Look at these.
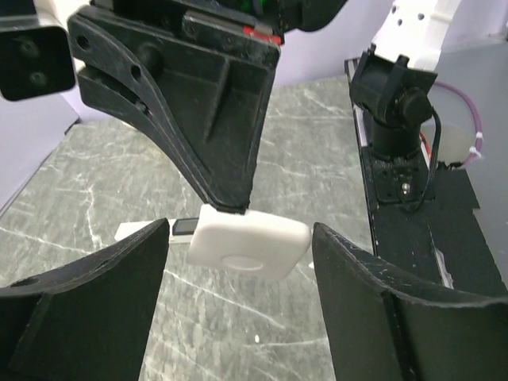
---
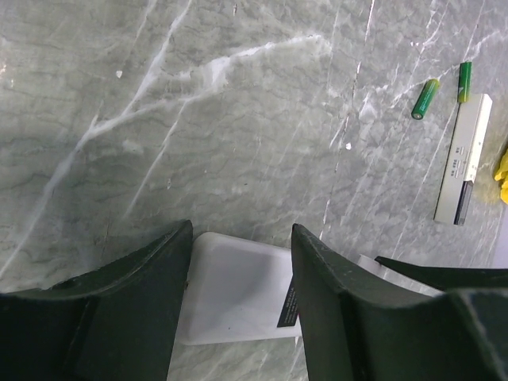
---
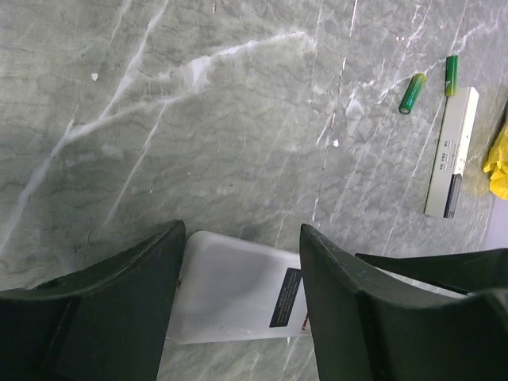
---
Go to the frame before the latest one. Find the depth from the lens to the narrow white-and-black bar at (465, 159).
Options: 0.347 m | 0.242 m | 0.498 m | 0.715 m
0.347 m
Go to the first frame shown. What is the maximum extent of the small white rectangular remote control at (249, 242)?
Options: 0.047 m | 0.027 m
0.047 m
